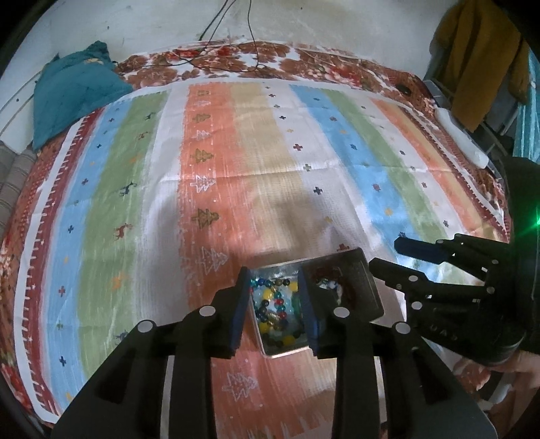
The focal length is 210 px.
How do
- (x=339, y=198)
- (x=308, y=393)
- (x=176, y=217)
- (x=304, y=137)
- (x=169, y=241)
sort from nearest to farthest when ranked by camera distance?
(x=308, y=393) → (x=169, y=241) → (x=176, y=217) → (x=339, y=198) → (x=304, y=137)

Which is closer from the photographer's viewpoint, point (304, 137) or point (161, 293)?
point (161, 293)

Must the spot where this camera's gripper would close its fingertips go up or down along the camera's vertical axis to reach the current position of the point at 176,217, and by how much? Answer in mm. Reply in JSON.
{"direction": "up", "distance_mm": 43}

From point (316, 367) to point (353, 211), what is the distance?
25.7cm

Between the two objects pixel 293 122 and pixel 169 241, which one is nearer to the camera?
pixel 169 241

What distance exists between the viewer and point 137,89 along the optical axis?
1.533 feet

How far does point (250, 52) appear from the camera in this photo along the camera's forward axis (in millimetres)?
640

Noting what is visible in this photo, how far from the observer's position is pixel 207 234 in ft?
0.92

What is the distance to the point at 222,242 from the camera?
27.9 cm

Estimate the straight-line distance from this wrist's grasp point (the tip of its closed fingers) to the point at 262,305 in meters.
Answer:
0.13

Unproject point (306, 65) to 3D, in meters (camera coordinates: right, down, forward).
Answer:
(0.137, -0.654, 0.672)

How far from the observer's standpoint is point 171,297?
0.741 feet

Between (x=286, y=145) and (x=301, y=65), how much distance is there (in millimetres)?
556

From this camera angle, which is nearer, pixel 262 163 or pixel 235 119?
pixel 262 163

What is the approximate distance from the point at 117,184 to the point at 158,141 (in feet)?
0.42

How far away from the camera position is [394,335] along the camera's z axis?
60 mm

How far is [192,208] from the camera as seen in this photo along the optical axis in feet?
0.98

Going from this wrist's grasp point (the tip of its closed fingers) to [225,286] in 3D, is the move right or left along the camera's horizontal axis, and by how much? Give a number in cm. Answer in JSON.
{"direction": "left", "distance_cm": 6.0}

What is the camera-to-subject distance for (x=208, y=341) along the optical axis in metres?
0.07

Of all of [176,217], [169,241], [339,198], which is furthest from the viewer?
[339,198]

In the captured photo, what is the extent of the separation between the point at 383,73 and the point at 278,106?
0.81m

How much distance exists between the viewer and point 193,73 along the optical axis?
0.55 metres

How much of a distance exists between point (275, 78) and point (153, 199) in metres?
0.59

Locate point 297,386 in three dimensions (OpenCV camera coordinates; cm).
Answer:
(2.8, 19.7, 19.3)

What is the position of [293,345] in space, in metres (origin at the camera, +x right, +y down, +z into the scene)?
(0.024, 0.146, 0.218)

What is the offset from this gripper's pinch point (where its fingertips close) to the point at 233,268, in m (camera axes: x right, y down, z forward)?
(-0.052, 0.024, 0.133)

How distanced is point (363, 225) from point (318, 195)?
94 millimetres
